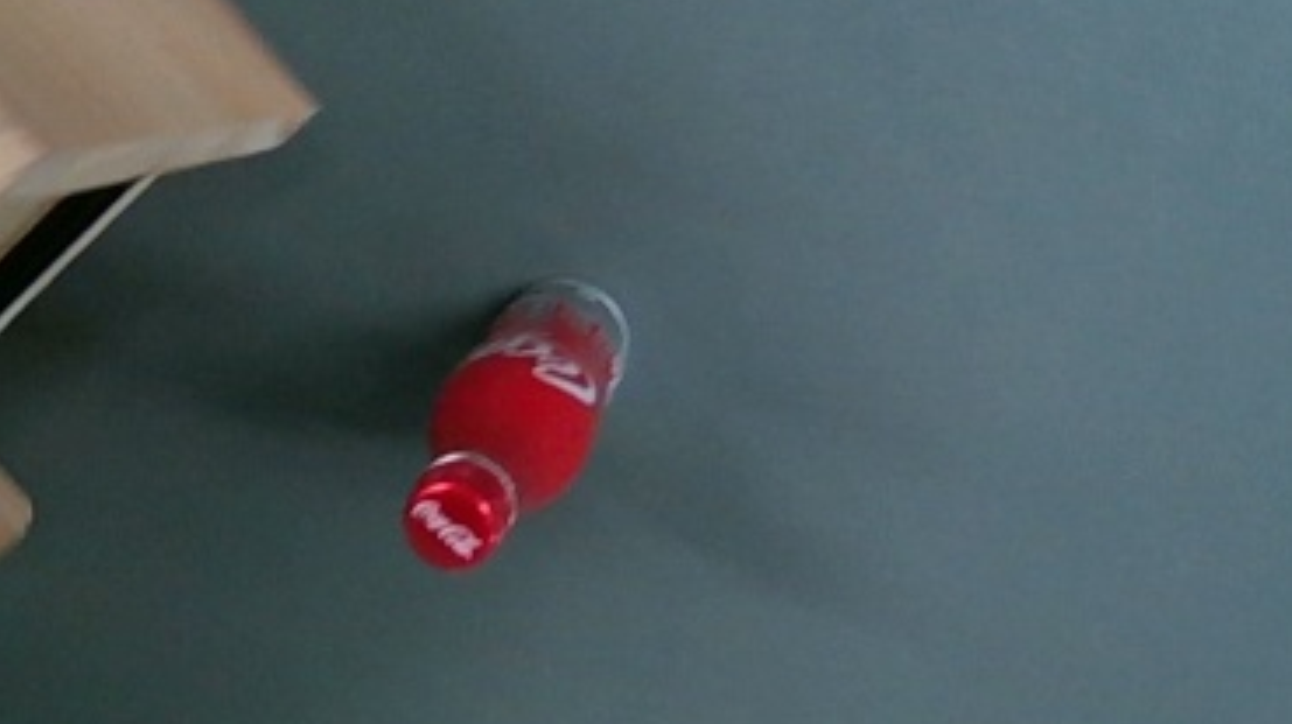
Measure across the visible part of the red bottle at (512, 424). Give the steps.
Physical span ≈ 5.1 cm
Edge pixels: (442, 389), (583, 460)
Span in the image = √((583 − 442)² + (460 − 389)²) = 158 px
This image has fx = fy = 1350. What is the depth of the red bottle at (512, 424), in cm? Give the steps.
Distance from the camera = focal length × physical span ÷ span in the image = 1350 × 5.1 ÷ 158 = 43.6 cm
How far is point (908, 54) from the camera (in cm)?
50.0
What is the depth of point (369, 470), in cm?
57.4
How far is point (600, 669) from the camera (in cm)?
59.3
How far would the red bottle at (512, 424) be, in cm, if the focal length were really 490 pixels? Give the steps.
Distance from the camera = focal length × physical span ÷ span in the image = 490 × 5.1 ÷ 158 = 15.8 cm
